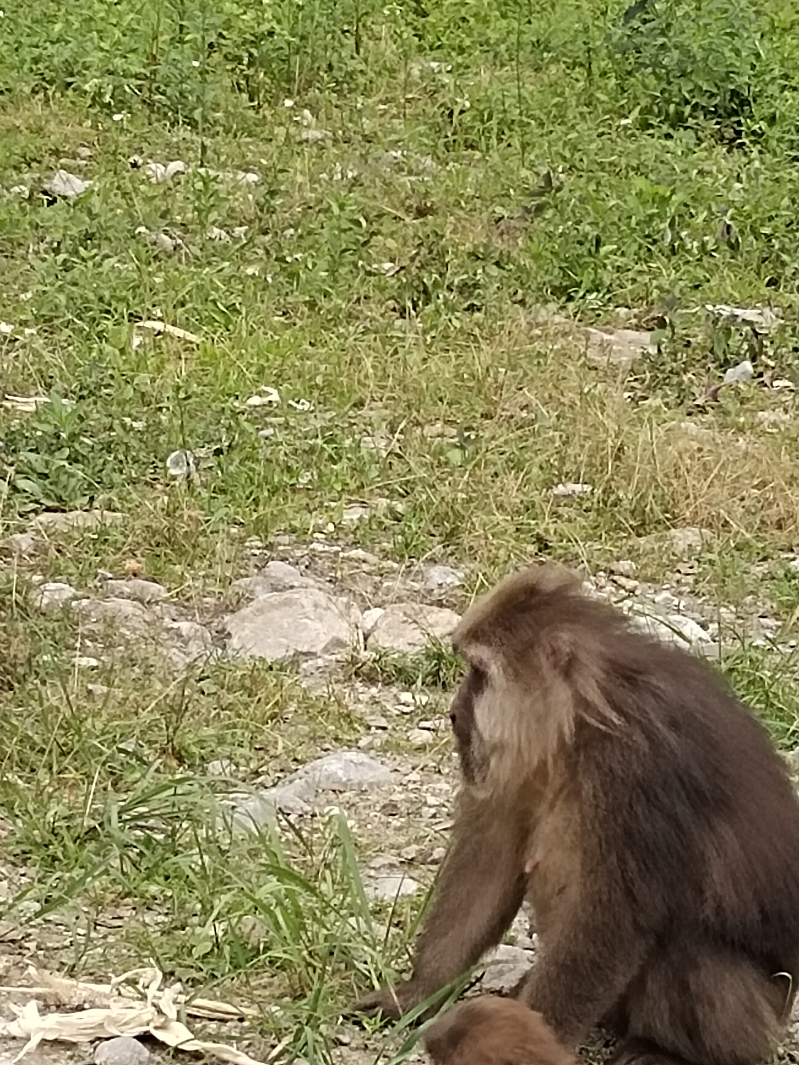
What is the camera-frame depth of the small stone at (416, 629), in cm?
628.9
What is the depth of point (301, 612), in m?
6.270
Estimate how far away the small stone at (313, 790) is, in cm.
557.8
